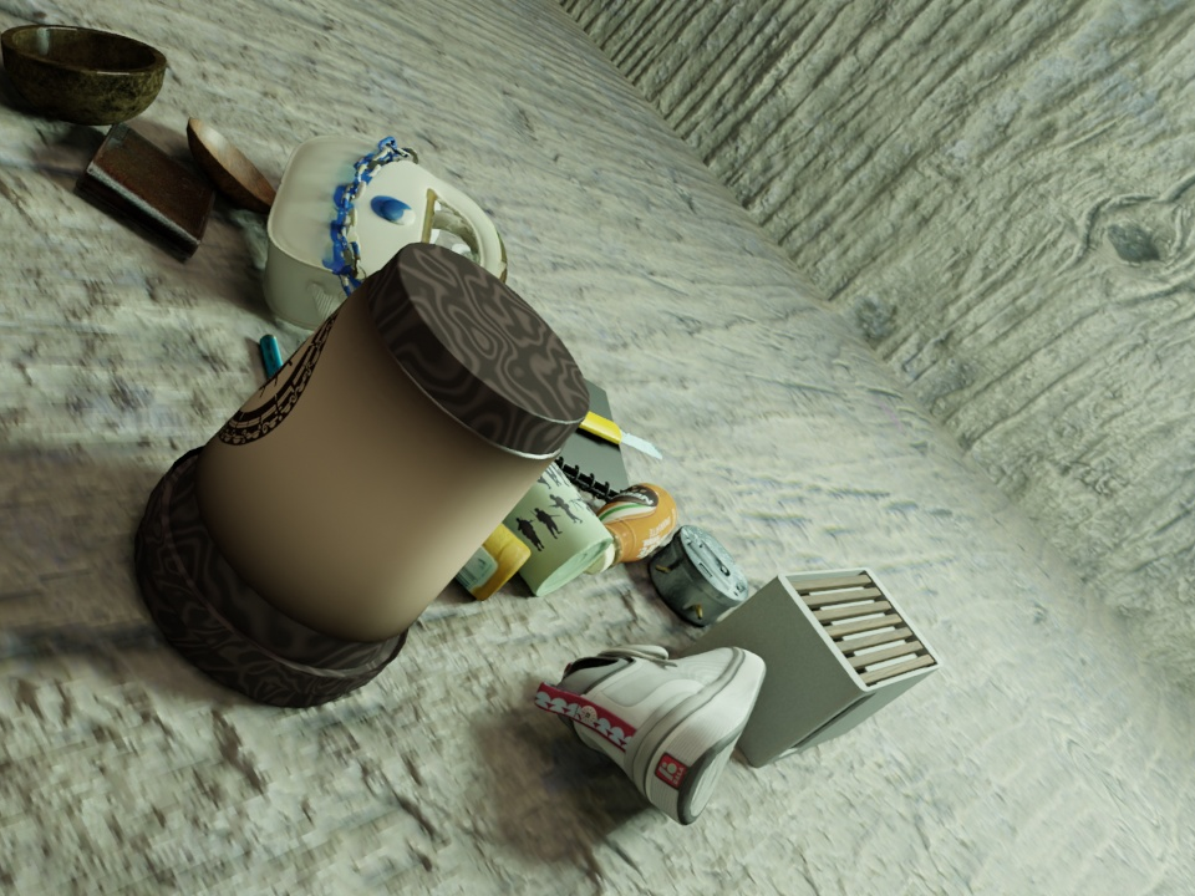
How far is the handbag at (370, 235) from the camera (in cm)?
94.2
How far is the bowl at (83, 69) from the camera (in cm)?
89.5
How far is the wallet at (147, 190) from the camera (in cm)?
90.3
